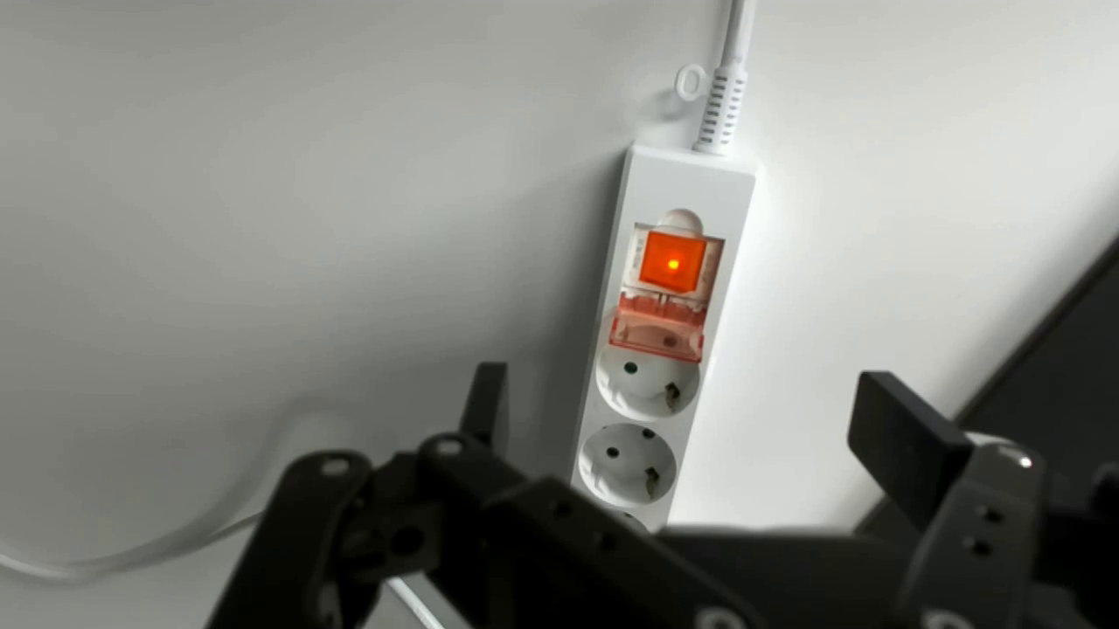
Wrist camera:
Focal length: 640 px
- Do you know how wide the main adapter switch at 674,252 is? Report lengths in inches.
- approx. 0.9 in
